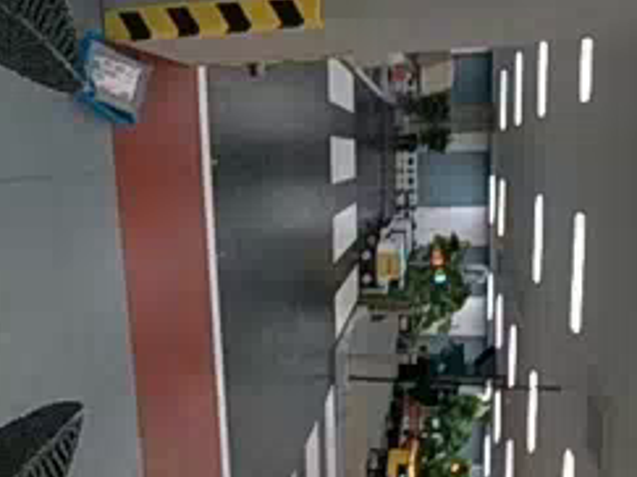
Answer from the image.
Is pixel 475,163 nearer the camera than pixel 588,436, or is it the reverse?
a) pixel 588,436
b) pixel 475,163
a)
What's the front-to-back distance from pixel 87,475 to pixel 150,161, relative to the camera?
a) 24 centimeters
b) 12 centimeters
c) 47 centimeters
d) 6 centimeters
c)
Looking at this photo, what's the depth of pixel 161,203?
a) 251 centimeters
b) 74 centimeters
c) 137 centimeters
a)
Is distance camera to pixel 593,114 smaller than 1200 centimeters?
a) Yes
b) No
a)
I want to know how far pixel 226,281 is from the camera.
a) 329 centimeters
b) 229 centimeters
a)
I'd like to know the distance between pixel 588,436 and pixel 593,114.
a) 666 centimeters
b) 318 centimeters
b)
